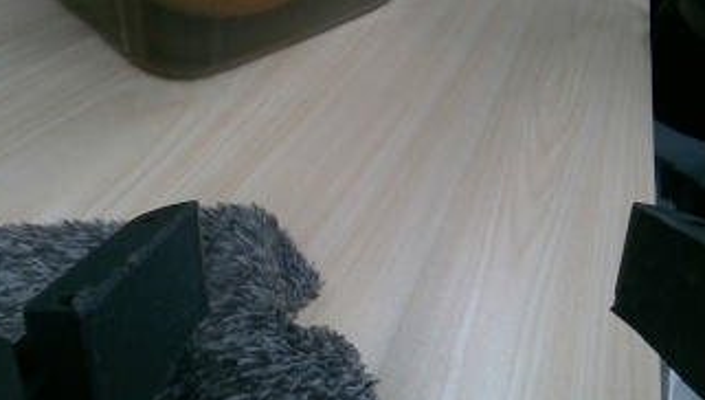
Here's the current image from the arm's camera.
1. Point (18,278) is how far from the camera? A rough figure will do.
About 13cm
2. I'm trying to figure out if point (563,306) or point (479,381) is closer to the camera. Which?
Point (479,381)
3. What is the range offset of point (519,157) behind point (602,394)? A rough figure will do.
About 8cm
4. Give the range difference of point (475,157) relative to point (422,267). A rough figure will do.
About 5cm
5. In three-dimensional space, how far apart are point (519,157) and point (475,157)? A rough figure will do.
About 3cm
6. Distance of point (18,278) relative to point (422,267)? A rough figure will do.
About 14cm
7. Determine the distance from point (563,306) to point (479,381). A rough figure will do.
About 6cm
